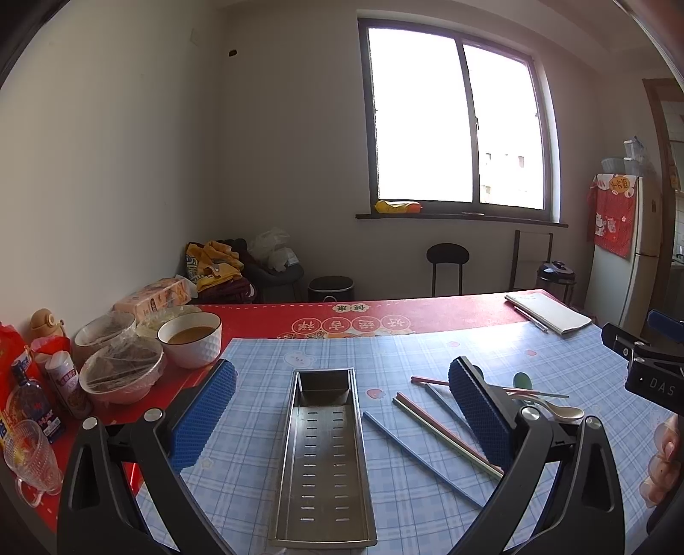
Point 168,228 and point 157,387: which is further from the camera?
point 168,228

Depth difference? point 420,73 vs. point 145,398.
85.8 cm

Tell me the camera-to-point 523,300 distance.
64.5 cm

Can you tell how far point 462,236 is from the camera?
140.4 cm

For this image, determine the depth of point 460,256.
133.3 cm

